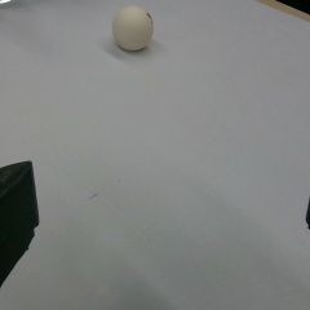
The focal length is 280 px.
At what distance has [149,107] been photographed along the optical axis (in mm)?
228

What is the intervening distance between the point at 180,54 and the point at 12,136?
180 mm

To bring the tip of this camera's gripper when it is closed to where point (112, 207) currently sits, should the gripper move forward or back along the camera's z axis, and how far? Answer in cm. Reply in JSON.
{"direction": "forward", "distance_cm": 5.5}

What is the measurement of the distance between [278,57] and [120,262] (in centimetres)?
27.6

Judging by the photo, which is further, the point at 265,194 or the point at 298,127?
the point at 298,127

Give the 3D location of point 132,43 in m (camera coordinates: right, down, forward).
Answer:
(-0.021, -0.105, 0.263)

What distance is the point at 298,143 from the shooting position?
225 millimetres

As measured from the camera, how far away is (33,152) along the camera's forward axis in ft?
0.604

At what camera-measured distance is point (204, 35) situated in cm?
31.9

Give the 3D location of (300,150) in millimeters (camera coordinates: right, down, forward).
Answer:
(113, -4, 221)

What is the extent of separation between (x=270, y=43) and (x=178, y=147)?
8.22 inches

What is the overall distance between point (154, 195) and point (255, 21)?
11.70 inches

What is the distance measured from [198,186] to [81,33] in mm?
208

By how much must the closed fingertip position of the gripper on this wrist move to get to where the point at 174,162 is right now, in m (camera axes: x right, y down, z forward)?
(0.008, -0.001, 0.084)

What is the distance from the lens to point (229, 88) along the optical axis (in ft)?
0.854

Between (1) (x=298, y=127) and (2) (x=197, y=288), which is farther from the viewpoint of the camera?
(1) (x=298, y=127)

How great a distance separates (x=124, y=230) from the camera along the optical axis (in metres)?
0.159

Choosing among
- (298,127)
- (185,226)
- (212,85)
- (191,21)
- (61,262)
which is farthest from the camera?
(191,21)

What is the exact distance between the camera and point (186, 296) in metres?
0.142

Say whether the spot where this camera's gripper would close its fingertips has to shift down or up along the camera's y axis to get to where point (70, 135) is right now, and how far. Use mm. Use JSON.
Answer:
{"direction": "up", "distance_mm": 21}

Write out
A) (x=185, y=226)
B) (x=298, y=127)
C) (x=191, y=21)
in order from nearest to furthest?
(x=185, y=226)
(x=298, y=127)
(x=191, y=21)

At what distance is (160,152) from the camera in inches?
7.86

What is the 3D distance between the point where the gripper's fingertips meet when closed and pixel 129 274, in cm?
6.7

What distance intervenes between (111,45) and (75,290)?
0.744 ft

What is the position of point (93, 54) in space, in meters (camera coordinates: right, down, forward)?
(-0.059, -0.095, 0.266)

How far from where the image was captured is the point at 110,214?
16.4 centimetres

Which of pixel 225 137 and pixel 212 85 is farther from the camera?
pixel 212 85
